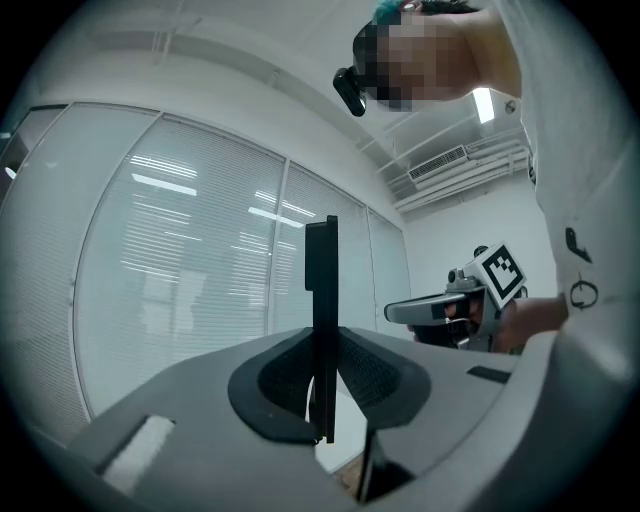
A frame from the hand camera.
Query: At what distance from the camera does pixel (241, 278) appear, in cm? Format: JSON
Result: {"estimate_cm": 78}
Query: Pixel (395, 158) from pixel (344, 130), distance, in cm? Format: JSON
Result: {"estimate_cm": 85}
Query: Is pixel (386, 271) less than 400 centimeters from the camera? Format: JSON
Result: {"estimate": true}
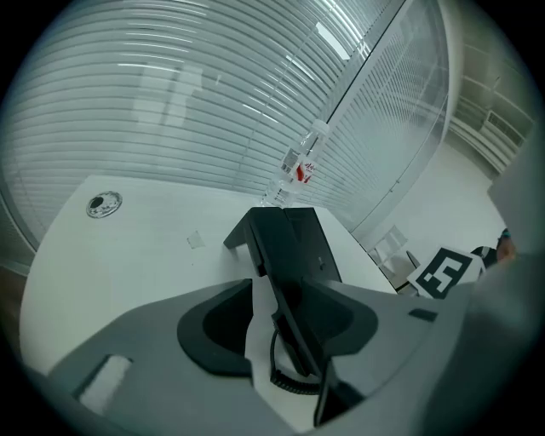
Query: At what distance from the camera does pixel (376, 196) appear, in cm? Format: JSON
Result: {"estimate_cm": 87}
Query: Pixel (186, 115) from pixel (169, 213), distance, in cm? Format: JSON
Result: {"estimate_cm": 19}
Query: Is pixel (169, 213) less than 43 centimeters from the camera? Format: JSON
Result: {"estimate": true}
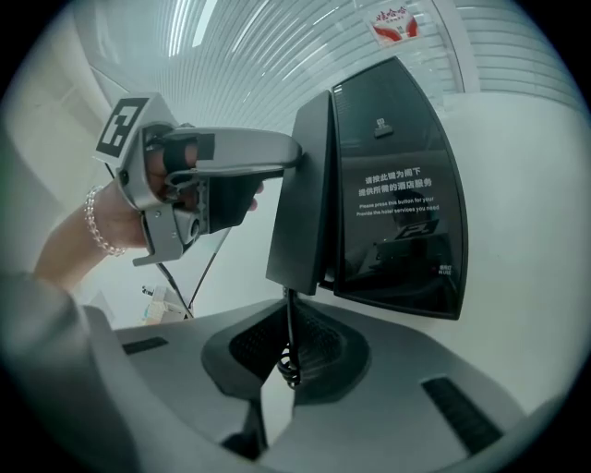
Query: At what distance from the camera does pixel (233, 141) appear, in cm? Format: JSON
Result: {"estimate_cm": 8}
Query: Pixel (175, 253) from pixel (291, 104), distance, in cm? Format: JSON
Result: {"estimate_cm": 44}
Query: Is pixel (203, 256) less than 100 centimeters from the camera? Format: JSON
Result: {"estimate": false}
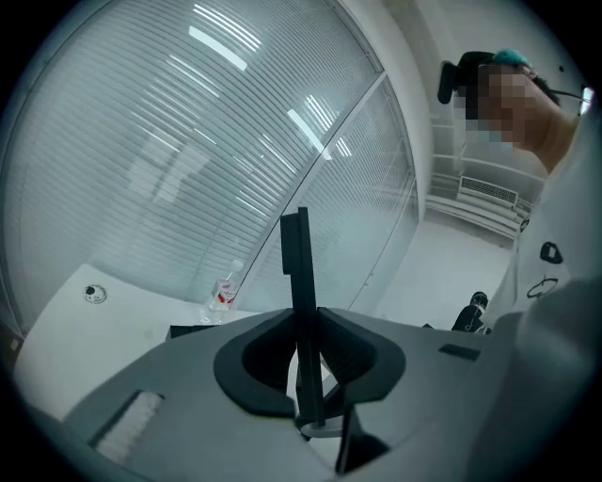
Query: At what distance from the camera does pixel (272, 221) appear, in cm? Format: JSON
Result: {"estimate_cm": 51}
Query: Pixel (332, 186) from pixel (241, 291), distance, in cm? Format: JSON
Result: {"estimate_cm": 58}
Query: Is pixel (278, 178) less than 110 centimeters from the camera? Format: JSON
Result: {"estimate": true}
